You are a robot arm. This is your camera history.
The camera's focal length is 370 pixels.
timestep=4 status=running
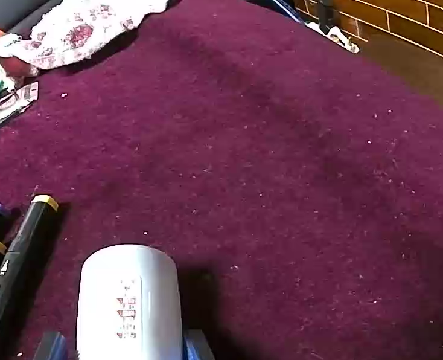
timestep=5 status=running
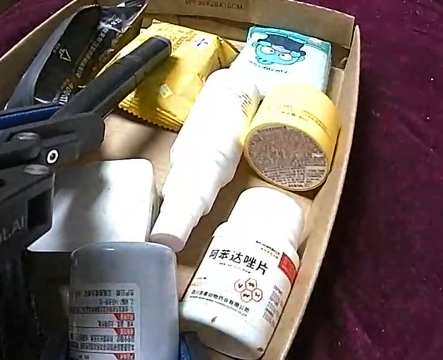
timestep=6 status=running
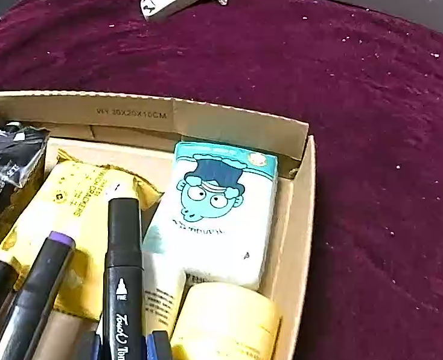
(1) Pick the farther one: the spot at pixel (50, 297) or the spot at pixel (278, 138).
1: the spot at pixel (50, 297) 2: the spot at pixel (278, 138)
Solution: 2
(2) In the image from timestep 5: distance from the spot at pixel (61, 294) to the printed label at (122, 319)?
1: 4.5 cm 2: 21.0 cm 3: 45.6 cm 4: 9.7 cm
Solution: 1
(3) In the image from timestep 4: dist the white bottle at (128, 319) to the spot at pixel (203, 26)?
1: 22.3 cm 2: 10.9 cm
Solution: 1
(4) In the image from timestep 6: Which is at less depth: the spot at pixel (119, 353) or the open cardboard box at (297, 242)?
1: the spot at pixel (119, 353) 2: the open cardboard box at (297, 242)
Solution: 1
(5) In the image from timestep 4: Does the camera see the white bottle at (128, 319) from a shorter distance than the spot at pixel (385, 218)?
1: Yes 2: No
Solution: 1
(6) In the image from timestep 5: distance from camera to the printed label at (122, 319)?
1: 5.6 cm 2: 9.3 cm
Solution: 2
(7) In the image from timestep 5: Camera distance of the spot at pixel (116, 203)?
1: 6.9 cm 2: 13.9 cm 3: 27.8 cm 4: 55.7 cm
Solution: 2
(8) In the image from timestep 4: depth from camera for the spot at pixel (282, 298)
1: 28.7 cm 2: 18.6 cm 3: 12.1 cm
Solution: 3
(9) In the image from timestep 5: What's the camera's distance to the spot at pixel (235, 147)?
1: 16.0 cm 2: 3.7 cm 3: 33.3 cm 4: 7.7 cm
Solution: 1
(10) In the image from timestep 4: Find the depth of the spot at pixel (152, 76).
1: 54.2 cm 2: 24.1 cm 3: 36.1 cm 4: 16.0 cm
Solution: 2
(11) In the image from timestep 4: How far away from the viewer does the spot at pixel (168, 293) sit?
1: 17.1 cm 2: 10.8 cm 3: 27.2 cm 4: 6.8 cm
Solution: 2
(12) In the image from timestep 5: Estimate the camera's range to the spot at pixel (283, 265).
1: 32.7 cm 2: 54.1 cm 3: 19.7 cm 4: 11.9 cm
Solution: 4
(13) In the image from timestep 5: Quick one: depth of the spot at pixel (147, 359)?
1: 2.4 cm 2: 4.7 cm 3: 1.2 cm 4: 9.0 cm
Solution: 4
